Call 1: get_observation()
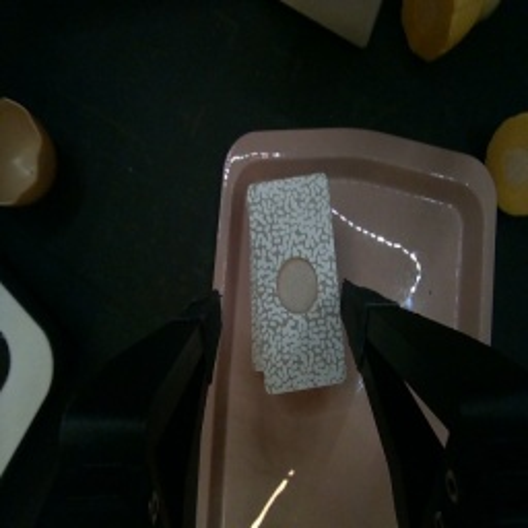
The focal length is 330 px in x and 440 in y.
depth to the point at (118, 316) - 20.7cm
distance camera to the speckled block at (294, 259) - 15.7cm
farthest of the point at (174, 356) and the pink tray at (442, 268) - the pink tray at (442, 268)
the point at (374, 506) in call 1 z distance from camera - 18.9cm
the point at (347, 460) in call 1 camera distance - 19.1cm
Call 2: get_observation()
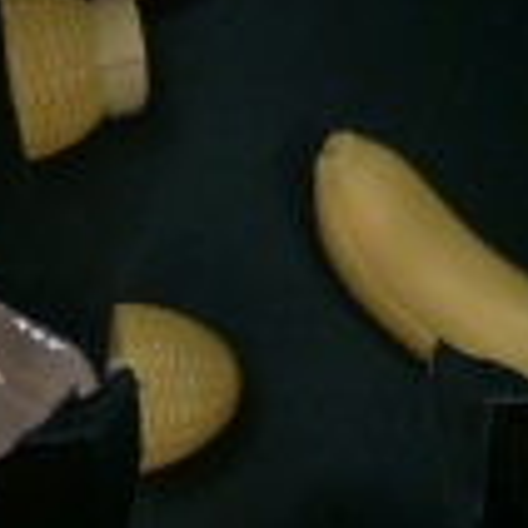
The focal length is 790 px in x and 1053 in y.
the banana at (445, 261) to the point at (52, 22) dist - 13.2cm
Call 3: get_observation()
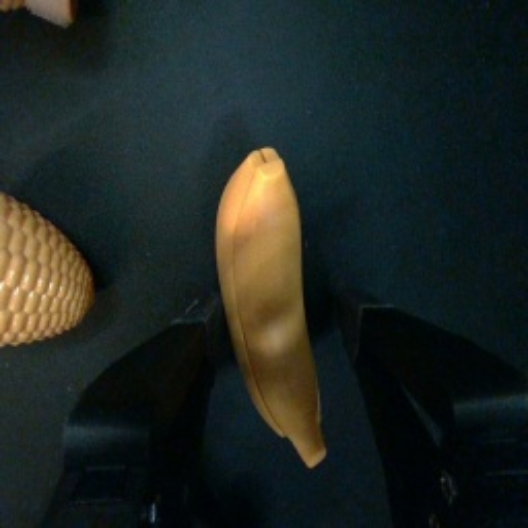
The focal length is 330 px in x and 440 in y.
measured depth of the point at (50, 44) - 12.0cm
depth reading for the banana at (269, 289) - 11.8cm
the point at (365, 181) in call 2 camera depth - 24.2cm
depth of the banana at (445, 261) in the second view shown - 24.1cm
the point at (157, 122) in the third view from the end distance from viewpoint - 21.4cm
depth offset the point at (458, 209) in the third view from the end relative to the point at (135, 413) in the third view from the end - 11.9cm
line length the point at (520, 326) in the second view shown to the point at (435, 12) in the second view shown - 9.1cm
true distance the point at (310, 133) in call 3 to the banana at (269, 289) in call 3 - 6.3cm
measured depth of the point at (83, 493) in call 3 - 6.7cm
